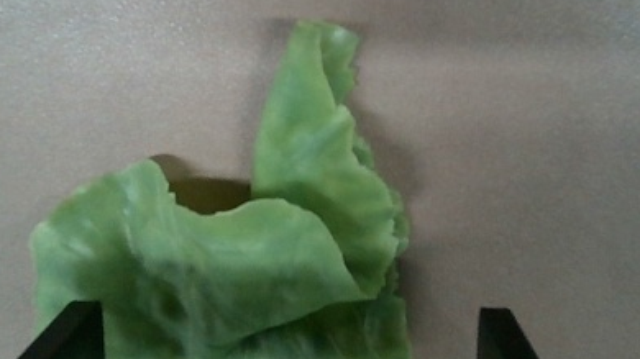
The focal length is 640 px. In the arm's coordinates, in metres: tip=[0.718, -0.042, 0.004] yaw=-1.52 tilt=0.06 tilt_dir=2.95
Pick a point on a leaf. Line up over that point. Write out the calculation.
Leaf: at (242, 320)
Where the gripper would land: (291, 337)
Error right in the image ≈ -0.012 m
Error up in the image ≈ 0.010 m
Image right, in the arm's axes = (cos(yaw), sin(yaw)) = (cos(-1.52), sin(-1.52)) = (0.051, -0.999)
Image up, in the arm's axes = (-sin(yaw), cos(yaw)) = (0.999, 0.051)
Move = error right × image right + error up × image up = -0.012 × (0.051, -0.999) + 0.010 × (0.999, 0.051) = (0.009, 0.012) m
Goal = tip + move = (0.718, -0.042) + (0.009, 0.012) = (0.727, -0.030) m
Distance to move = √(0.009² + 0.012²) = 0.015 m
Already lined up (within 0.02 m)? 0.015 < 0.02, so yes
